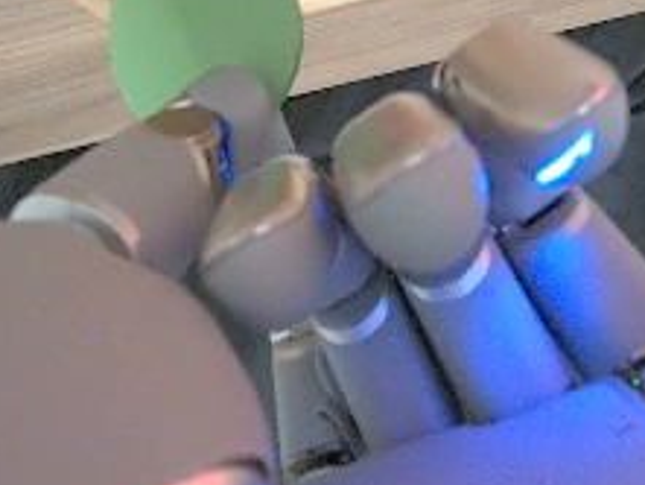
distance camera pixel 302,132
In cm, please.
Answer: 55.0 centimeters.
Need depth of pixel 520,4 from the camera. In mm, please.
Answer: 434 millimeters.
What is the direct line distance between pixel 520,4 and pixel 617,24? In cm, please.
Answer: 11.3 centimeters.
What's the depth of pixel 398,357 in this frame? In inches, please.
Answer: 4.0 inches.
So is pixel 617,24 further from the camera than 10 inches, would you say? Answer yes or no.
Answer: Yes.
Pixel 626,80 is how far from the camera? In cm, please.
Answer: 49.7 centimeters.
